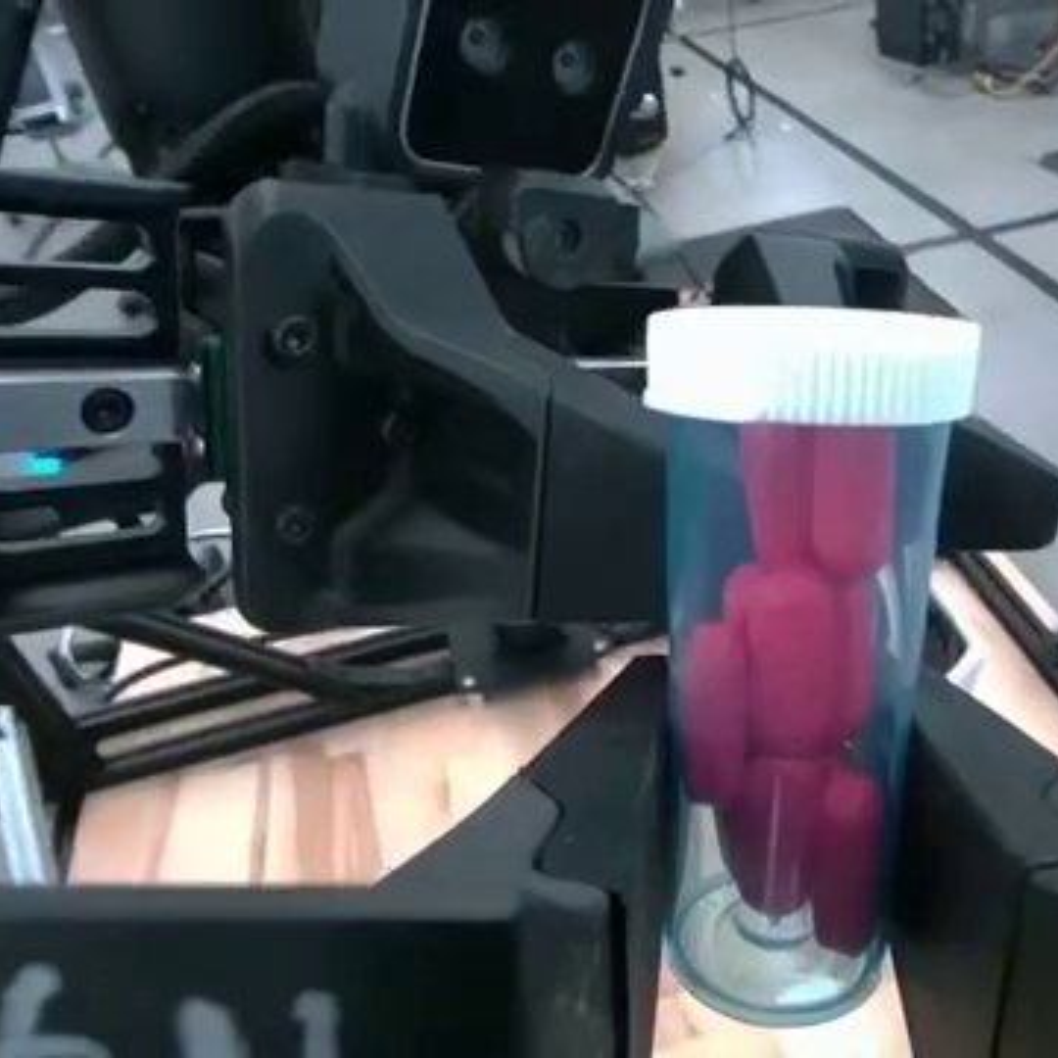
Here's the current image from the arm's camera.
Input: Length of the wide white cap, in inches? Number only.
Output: 1.1
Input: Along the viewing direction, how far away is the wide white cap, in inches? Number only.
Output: 2.8
